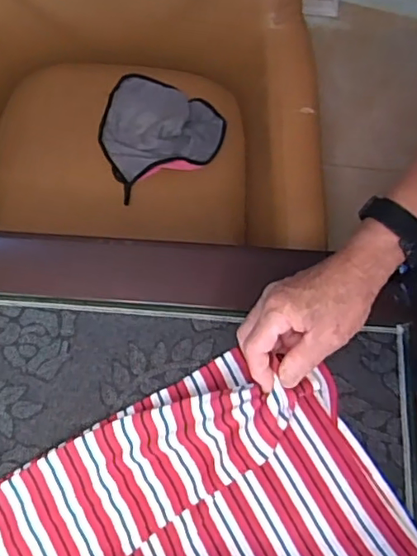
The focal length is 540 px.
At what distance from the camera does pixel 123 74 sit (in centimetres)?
103.2

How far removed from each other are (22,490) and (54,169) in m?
0.612

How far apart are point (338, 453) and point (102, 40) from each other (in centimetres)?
78.5

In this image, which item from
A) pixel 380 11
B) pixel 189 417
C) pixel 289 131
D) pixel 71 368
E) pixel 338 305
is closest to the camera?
pixel 338 305

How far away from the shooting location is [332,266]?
484 millimetres

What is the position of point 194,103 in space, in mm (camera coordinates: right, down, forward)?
(-29, -336, 1023)

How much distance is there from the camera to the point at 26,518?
55.8 cm

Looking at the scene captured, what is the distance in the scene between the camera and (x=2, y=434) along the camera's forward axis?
0.586 metres

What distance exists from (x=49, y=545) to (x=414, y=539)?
0.369m

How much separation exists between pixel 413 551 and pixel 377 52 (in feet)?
4.516

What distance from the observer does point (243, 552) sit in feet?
1.858

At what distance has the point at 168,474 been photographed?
562 millimetres

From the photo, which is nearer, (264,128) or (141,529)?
(141,529)

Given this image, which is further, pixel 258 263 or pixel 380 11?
pixel 380 11

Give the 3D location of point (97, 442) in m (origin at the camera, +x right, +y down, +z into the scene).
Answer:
(-0.118, 0.170, 0.565)

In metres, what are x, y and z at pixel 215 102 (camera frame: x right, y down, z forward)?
(0.012, -0.346, 1.052)

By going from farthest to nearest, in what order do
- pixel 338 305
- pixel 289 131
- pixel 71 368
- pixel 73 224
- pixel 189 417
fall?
1. pixel 73 224
2. pixel 289 131
3. pixel 71 368
4. pixel 189 417
5. pixel 338 305

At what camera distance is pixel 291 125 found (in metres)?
0.818

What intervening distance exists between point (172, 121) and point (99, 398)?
1.756 feet

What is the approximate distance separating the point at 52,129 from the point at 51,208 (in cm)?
15.3

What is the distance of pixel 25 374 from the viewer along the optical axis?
0.604m

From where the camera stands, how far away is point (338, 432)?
23.90 inches

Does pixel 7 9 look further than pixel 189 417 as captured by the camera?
Yes
